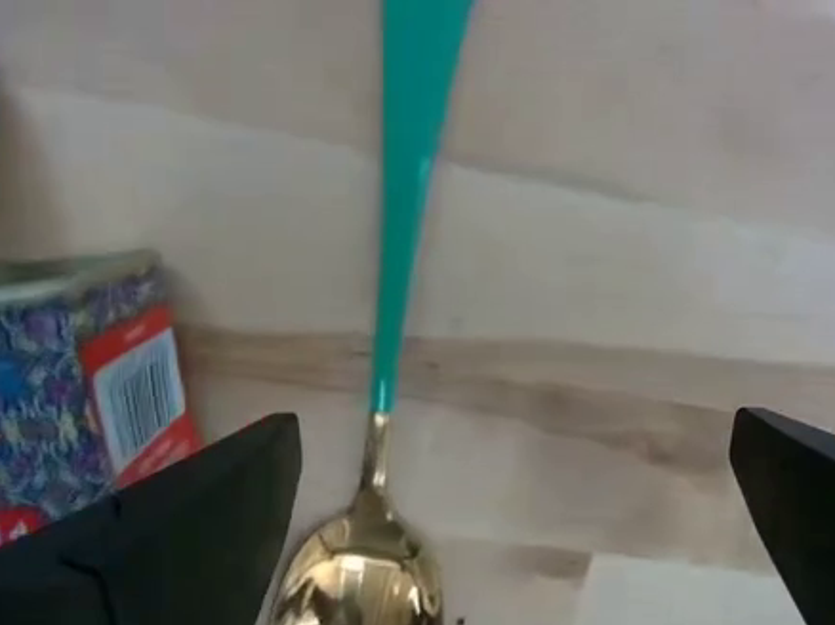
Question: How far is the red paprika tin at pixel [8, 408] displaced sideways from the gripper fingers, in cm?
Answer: left 8.3

